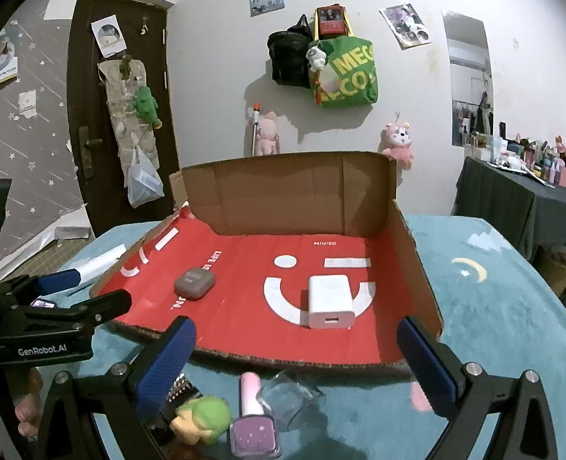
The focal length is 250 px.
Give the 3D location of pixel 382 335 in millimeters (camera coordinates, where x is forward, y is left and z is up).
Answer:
(207, -96, -102)

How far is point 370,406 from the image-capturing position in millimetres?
147

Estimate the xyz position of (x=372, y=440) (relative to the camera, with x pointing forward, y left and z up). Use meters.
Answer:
(0.120, -0.064, -0.154)

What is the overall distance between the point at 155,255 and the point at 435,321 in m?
0.371

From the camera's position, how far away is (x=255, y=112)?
1238 millimetres

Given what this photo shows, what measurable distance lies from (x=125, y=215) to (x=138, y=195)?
14.0 cm

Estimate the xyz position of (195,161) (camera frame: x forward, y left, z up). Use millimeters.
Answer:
(1569, 606, 480)

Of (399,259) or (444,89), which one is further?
(444,89)

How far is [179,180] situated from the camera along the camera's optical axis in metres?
0.410

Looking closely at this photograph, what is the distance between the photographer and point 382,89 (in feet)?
3.537

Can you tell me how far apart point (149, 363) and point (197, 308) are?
0.220m

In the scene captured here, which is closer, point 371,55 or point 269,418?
point 269,418

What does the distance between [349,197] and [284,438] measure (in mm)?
327

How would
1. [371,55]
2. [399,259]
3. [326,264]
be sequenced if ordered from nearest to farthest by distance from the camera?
1. [399,259]
2. [326,264]
3. [371,55]

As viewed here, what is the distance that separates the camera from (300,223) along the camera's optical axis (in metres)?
0.406

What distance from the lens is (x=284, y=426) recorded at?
0.128 m

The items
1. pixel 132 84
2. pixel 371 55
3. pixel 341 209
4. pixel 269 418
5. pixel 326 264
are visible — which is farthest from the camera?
pixel 132 84

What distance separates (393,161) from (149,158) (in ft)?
4.565

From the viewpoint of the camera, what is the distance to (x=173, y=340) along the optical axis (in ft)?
0.274

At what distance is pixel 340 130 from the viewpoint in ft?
4.107

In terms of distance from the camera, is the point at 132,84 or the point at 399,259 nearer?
the point at 399,259

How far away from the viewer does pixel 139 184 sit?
1.118 meters

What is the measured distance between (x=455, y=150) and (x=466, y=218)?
3.237ft
